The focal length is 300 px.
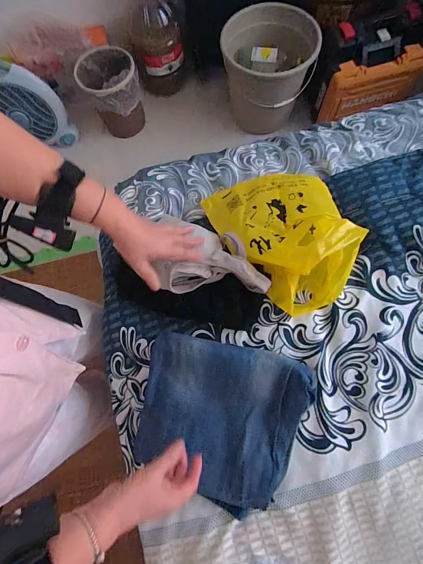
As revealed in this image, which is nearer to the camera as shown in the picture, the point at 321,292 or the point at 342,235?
the point at 342,235

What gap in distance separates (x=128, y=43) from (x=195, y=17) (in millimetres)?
317

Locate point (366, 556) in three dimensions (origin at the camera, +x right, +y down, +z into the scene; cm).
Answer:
(23.5, 41.9, 45.5)

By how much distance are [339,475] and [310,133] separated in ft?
2.278

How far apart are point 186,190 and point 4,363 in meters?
0.477

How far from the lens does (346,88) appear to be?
3.993 feet

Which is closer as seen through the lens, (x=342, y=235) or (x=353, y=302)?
(x=342, y=235)

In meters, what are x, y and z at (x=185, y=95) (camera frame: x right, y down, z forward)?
(-0.130, -0.940, 1.496)

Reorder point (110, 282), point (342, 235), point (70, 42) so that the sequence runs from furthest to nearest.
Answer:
1. point (70, 42)
2. point (110, 282)
3. point (342, 235)

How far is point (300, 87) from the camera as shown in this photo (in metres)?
1.192

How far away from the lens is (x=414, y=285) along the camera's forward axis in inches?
21.75

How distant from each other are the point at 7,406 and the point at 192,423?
0.296 metres

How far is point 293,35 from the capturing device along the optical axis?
3.922ft

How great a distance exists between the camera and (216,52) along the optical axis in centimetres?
129.7

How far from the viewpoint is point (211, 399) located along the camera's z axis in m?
0.506

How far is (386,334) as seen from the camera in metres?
0.518

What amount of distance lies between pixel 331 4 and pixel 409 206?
42.11 inches

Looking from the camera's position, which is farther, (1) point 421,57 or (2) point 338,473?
(1) point 421,57

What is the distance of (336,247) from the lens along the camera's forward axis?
43.9 centimetres

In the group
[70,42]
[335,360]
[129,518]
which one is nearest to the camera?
[129,518]

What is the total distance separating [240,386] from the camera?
499 millimetres

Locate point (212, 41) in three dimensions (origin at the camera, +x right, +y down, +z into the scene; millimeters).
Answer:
(5, -1031, 1275)

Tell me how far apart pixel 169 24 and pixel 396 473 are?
5.452 feet
